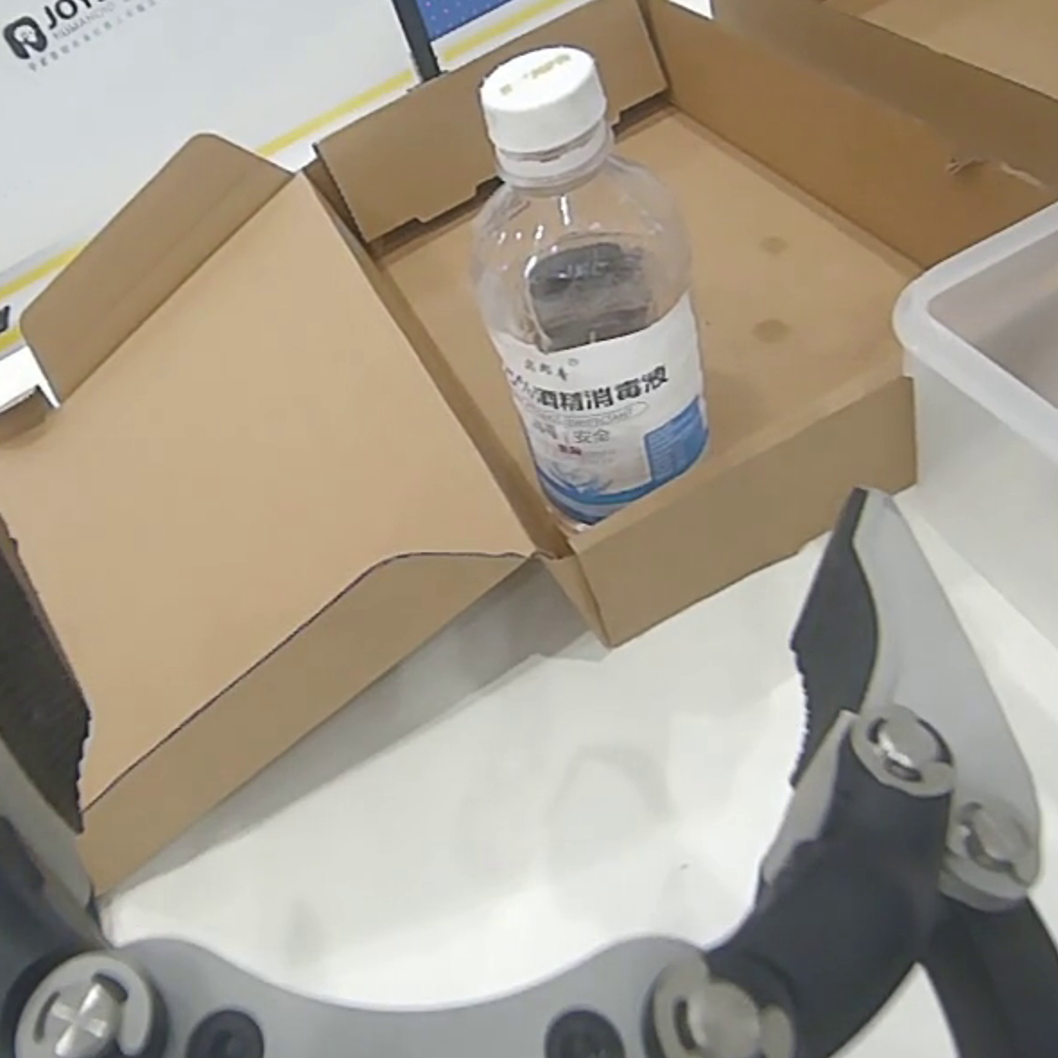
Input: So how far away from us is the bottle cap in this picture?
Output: ~21.0 cm
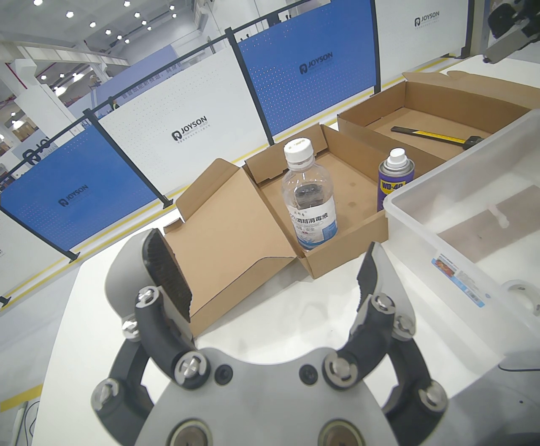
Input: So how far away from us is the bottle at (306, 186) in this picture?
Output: ~23.3 cm
